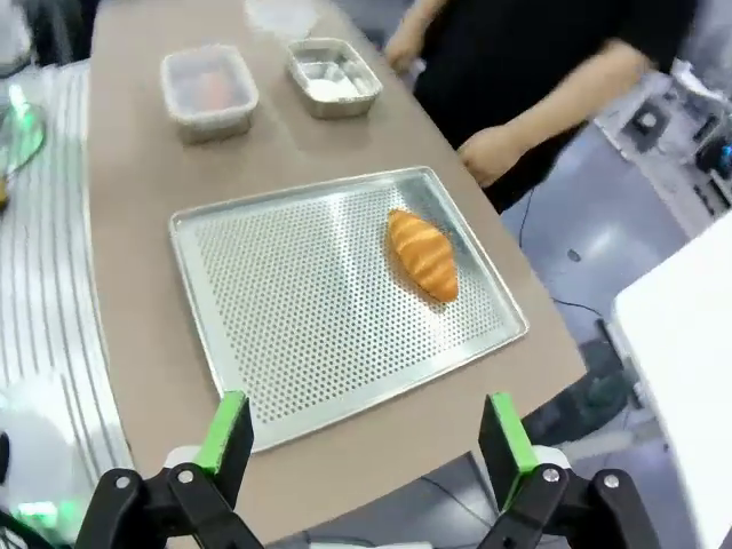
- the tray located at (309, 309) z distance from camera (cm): 48.4
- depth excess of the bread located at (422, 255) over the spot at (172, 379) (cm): 11.2
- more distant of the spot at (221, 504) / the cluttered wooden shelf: can't see any cluttered wooden shelf
